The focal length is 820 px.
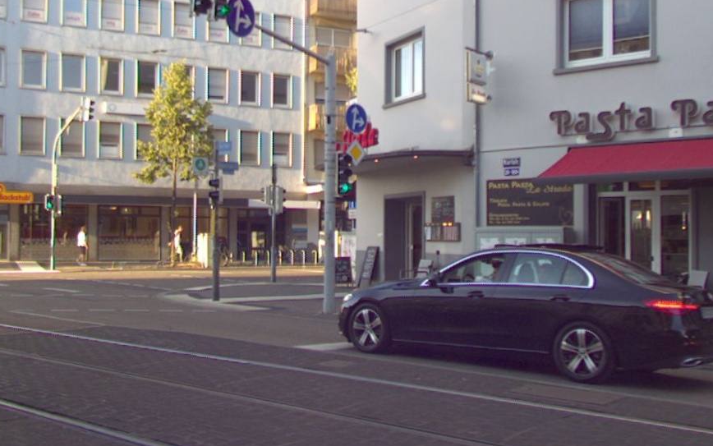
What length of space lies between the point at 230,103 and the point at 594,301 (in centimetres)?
3529

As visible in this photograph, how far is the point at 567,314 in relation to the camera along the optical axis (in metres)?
8.83

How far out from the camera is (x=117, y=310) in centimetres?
1635

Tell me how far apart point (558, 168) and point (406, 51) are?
7.47 m

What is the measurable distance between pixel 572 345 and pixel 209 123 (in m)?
34.7

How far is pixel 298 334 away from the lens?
12.6 metres

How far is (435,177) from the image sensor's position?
19.4m

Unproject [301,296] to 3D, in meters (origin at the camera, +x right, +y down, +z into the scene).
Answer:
(-1.44, 1.82, 21.05)

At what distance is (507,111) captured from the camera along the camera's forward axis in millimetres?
17748

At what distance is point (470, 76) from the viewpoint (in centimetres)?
1733

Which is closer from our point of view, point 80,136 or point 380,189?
point 380,189

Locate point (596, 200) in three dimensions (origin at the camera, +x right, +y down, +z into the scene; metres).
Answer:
(4.77, -0.44, 16.64)

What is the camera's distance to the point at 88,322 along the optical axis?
1357 centimetres

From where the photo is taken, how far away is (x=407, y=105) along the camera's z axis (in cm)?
2055

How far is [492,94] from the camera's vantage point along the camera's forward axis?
58.9 feet

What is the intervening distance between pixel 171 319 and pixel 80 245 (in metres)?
22.9

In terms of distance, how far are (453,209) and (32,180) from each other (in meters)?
25.6

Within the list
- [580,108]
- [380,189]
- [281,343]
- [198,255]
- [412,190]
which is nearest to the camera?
[281,343]

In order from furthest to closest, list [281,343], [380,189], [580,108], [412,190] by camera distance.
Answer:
[380,189]
[412,190]
[580,108]
[281,343]

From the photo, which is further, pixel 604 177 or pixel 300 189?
pixel 300 189

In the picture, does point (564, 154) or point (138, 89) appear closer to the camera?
point (564, 154)

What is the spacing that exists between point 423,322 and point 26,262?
104 ft

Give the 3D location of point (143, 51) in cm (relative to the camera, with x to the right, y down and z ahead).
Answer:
(-1057, -827, 3995)
